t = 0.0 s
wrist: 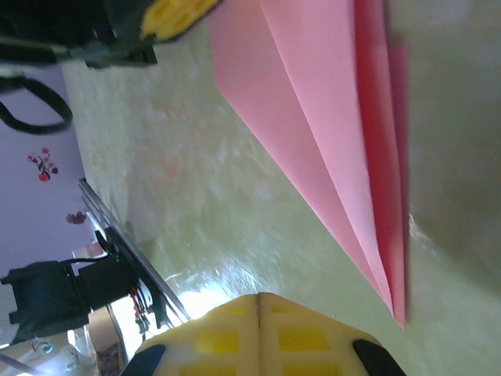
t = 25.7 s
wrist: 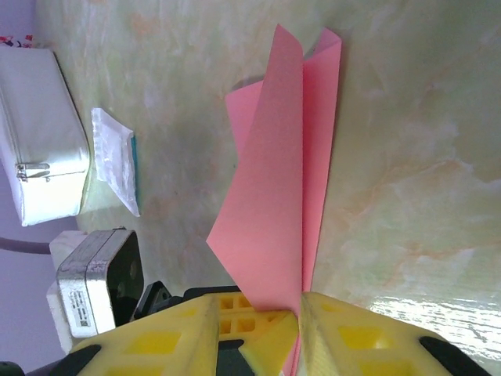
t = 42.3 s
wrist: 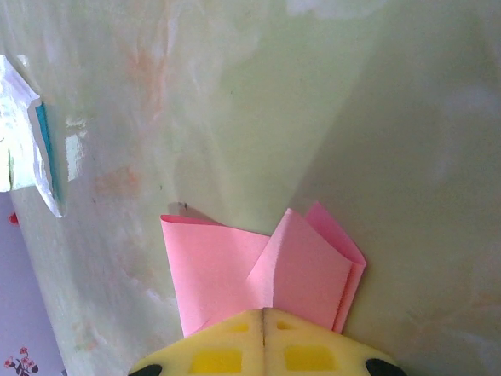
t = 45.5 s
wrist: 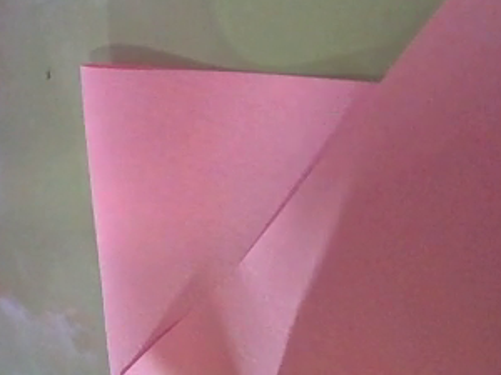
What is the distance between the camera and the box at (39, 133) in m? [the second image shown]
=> 0.42 meters.
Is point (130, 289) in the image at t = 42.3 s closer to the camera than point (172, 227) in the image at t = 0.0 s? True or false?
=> True.
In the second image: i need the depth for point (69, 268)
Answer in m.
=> 0.13 meters.
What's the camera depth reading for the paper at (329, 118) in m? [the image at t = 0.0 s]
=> 0.12 meters.
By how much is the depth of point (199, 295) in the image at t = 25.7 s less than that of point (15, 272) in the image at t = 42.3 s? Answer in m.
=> 0.43 meters.
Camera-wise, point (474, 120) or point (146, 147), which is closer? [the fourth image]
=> Point (474, 120).
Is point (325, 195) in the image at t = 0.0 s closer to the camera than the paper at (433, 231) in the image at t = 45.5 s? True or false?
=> False.
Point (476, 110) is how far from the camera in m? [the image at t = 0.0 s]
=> 0.08 meters.
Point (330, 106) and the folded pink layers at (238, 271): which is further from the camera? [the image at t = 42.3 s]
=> The folded pink layers at (238, 271).
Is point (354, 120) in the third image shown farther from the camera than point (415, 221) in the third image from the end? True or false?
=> False.
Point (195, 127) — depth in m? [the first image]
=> 0.20 meters.
